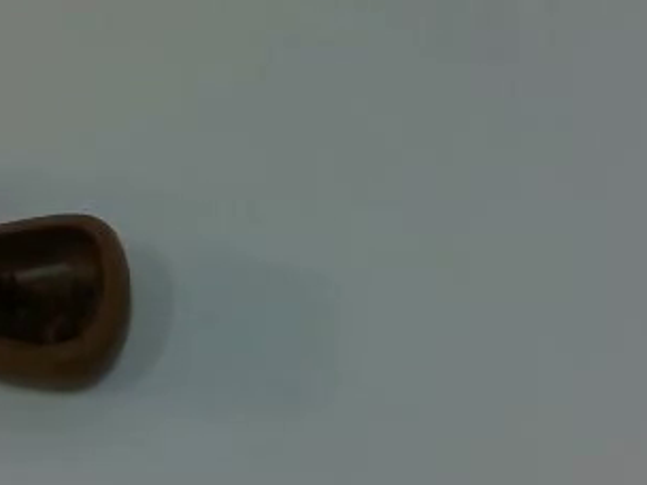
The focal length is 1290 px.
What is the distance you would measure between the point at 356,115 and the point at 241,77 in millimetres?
58

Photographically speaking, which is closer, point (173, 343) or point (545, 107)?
point (173, 343)

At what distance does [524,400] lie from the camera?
0.474 m

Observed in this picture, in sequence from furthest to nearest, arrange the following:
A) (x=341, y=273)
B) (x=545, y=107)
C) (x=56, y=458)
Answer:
(x=545, y=107), (x=341, y=273), (x=56, y=458)

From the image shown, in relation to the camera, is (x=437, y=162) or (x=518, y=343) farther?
(x=437, y=162)

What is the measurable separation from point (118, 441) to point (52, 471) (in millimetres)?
26

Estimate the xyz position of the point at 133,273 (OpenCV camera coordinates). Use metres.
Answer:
(-0.076, 0.012, 0.515)

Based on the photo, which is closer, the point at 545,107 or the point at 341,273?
the point at 341,273

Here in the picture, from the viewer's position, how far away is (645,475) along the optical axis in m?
0.453

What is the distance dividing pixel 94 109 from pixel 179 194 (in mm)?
69

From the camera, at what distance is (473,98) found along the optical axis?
1.933ft

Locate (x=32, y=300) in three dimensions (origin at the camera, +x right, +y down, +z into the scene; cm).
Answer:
(-11.1, 2.2, 49.0)

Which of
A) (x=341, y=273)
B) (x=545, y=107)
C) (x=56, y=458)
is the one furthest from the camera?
(x=545, y=107)

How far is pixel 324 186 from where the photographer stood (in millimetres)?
550

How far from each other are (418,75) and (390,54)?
0.74 inches

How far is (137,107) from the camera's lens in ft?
1.915

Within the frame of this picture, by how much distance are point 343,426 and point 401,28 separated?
232mm

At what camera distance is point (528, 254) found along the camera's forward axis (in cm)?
52.4

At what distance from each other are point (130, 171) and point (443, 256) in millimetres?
139

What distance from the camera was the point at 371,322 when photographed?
499mm

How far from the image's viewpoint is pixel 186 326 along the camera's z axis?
1.627 ft

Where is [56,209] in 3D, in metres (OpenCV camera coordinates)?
(-0.112, -0.014, 0.538)

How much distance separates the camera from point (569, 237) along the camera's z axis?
53.0 cm
